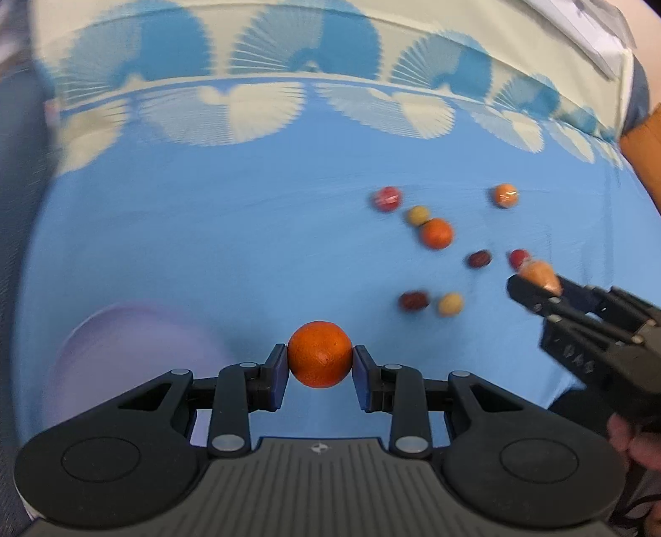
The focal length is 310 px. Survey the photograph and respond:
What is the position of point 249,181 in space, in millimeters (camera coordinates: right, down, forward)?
(-101, -110, 371)

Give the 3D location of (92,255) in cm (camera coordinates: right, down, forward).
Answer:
(-27.5, -1.8, 28.5)

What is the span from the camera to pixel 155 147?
0.377 metres

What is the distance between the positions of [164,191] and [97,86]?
258 mm

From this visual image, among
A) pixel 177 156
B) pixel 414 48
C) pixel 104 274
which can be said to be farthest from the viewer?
pixel 414 48

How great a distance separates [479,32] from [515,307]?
55.9cm

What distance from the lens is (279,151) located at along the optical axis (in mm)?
405

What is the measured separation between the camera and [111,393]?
0.717 ft

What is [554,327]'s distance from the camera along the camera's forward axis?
0.440 feet

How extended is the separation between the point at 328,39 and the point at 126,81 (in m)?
0.346

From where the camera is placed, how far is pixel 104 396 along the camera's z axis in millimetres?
214

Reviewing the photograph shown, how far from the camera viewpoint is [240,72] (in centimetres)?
43.4

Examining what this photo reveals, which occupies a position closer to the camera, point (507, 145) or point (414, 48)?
point (414, 48)

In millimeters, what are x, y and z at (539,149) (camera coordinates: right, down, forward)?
(479, -275, 560)

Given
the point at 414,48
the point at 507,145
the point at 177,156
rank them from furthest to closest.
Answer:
1. the point at 507,145
2. the point at 414,48
3. the point at 177,156

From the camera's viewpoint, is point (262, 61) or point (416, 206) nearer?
point (416, 206)

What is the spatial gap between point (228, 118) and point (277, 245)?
24.4 cm

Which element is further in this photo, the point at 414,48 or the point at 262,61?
the point at 414,48

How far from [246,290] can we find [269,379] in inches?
8.37

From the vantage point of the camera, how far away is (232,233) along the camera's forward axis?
33.2 cm

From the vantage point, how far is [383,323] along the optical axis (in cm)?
30.9

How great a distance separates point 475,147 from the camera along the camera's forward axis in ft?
1.633

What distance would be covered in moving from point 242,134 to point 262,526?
0.456 metres
